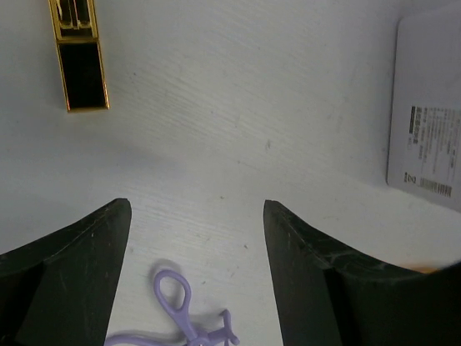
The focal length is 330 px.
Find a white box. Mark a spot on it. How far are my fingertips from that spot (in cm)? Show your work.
Where the fingertips would meet: pixel (195, 206), depth ≈ 14.9 cm
White box: pixel (434, 154), depth ≈ 23.9 cm
Forward = object depth - fingertip depth = 23.9 - 14.9 = 9.0 cm
Right of the fingertips ≈ 17.3 cm
Down from the fingertips ≈ -2.8 cm
Straight-line distance = √(forward² + right² + down²) = √(9.0² + 17.3² + (-2.8)²) = 19.7 cm
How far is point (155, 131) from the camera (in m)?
0.22
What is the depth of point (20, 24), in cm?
17.9
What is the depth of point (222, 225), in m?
0.25
